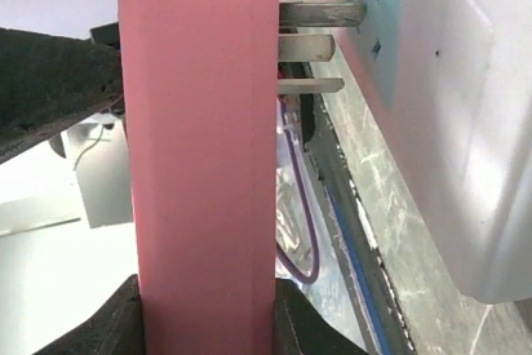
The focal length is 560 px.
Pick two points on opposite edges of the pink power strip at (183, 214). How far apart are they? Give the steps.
Real size ~ 2.9 cm
Edge pixels: (134, 214), (274, 214)
Size in the image = 274 - 134 = 140 px
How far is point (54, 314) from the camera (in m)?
3.502
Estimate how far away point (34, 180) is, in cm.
359.4
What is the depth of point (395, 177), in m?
0.238
